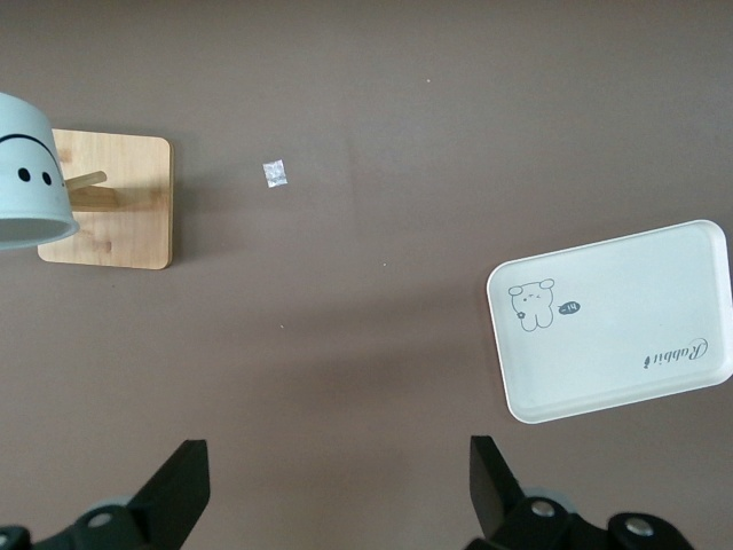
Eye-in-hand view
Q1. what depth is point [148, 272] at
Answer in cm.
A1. The depth is 56 cm.

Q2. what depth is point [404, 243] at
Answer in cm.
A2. The depth is 56 cm.

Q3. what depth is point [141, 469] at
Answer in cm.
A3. The depth is 59 cm.

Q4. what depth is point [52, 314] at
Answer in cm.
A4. The depth is 57 cm.

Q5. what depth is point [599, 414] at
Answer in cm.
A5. The depth is 59 cm.

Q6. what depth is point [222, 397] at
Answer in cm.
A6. The depth is 58 cm.

